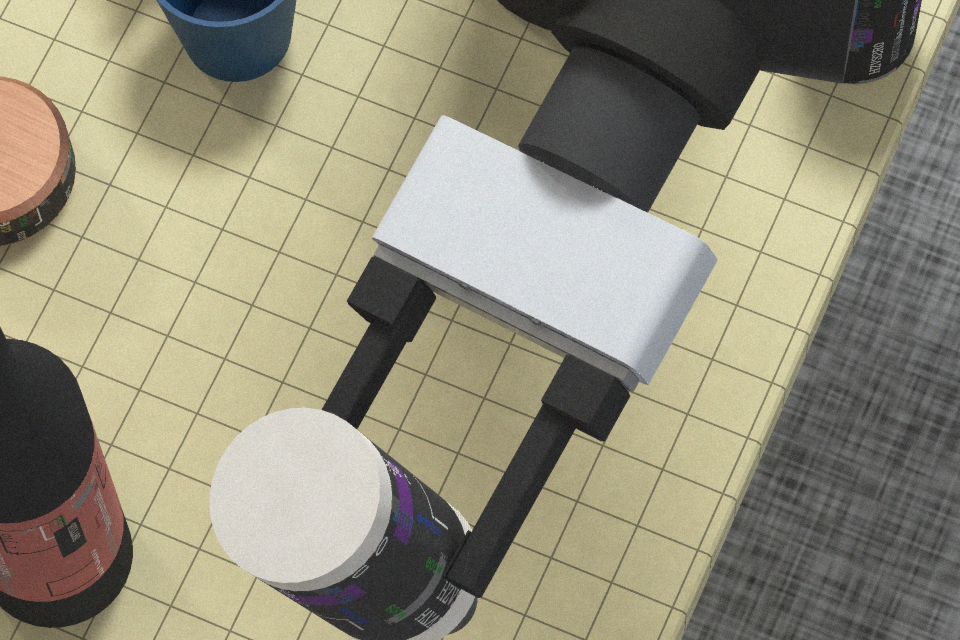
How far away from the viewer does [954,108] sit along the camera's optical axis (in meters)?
2.599

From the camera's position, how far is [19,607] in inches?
68.09

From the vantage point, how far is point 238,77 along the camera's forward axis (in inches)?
73.27

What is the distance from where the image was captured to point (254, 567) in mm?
1318

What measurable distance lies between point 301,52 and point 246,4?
4.0 centimetres

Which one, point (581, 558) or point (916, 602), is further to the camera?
point (916, 602)

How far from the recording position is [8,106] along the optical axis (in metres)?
1.826

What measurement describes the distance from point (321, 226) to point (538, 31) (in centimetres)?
15.9

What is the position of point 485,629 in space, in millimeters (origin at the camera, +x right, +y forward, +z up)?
(3, 1744, -152)

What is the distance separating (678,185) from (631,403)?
124 mm

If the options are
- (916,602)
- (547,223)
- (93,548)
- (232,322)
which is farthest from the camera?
(916,602)

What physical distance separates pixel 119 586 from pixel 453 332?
21.4 cm

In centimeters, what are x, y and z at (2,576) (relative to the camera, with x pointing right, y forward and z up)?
(-22.7, 168.9, -12.2)

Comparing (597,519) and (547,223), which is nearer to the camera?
(547,223)

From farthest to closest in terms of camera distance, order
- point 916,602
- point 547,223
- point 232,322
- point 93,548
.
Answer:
1. point 916,602
2. point 232,322
3. point 93,548
4. point 547,223

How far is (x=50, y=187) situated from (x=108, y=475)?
0.200 meters

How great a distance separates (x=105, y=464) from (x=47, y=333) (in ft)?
0.535

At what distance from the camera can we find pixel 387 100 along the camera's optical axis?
1.861m

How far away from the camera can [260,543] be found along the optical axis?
1.320 meters

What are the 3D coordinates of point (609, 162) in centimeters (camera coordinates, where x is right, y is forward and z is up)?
(5.1, 140.3, 6.2)

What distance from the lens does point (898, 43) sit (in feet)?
5.989

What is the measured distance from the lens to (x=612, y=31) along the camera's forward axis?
1.400m
